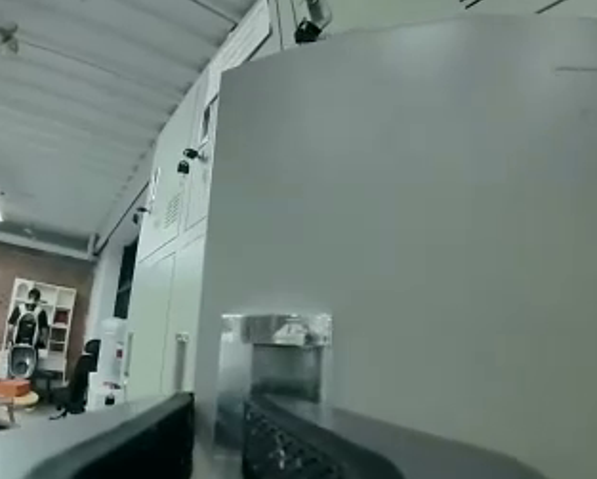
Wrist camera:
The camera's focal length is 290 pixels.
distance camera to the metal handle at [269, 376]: 10 cm.
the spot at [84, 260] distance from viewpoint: 383 cm.
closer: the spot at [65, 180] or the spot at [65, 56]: The spot at [65, 56].
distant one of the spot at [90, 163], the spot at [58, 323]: The spot at [58, 323].
